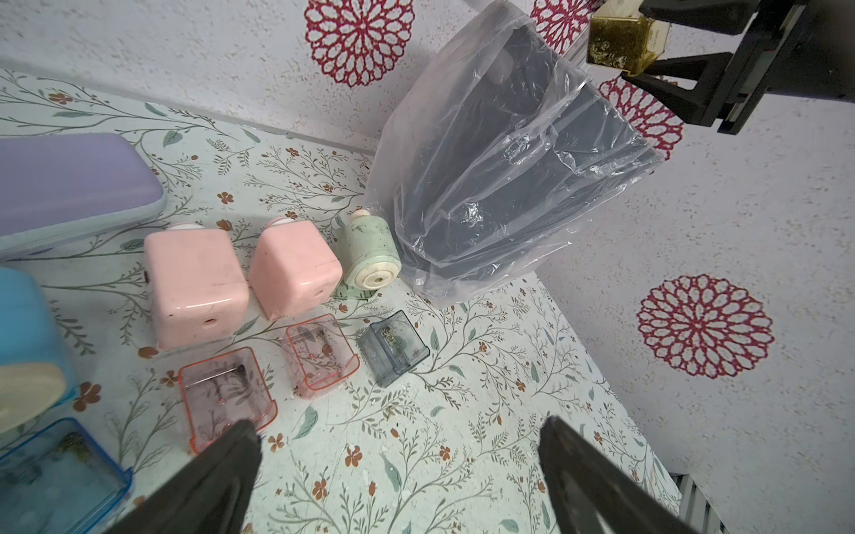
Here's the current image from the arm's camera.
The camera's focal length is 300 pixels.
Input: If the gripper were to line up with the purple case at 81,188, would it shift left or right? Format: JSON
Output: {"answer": "left"}
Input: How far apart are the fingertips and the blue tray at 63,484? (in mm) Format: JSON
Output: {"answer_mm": 221}
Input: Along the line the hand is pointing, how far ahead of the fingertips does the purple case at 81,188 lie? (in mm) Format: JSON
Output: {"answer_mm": 163}
